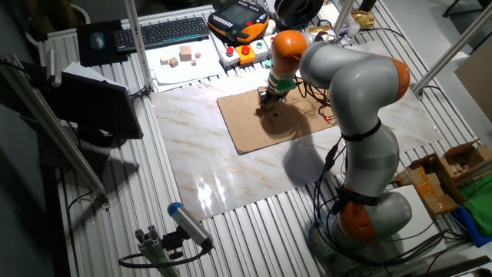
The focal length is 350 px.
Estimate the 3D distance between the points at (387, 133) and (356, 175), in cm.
13.8
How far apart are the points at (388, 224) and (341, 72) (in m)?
0.43
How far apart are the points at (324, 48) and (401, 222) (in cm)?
54.0
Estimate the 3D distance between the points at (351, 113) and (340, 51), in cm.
23.1
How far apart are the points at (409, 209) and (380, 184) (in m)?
0.16
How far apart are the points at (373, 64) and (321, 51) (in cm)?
18.7
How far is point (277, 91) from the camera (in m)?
1.41
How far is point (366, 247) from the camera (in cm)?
97.9
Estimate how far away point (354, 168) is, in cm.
95.5
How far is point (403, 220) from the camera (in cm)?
97.7
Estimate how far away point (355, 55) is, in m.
0.97
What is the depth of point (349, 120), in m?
0.88
